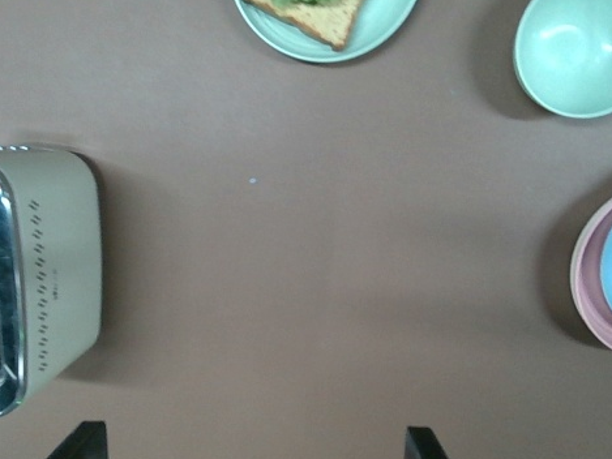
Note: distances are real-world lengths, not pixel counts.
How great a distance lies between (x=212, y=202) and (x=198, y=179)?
0.100 feet

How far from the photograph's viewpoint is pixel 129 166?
583 mm

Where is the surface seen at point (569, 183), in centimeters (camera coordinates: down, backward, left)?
(-5.0, -56.1, -28.6)

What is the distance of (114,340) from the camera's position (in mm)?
617

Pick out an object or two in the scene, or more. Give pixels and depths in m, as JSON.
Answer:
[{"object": "pink plate", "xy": [587, 300], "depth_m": 0.547}]

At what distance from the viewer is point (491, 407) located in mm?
605

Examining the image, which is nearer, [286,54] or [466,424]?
[286,54]

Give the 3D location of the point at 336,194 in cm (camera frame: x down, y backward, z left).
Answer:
(-3.8, -57.6, -3.3)

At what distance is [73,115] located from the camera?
0.578 meters

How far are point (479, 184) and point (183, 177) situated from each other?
332mm

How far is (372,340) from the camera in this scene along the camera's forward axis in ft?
1.968

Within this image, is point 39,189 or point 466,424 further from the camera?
point 466,424

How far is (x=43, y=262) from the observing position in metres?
0.461

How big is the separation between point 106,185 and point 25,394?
24.7 centimetres

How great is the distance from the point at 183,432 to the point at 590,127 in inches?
23.47

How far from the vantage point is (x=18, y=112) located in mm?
581

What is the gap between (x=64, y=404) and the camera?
2.082 ft

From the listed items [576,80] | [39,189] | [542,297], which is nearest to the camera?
[39,189]
